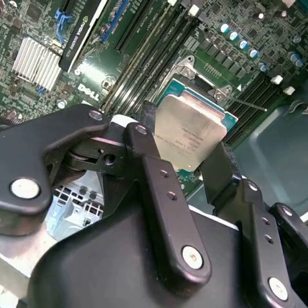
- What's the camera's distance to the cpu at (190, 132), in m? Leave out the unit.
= 0.145
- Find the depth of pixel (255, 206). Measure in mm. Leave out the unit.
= 98
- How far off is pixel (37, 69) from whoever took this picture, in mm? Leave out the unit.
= 276
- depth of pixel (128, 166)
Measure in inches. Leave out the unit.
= 3.9
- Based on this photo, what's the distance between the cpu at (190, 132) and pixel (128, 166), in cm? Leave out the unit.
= 5.9
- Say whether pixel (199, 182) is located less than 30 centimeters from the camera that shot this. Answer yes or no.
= no
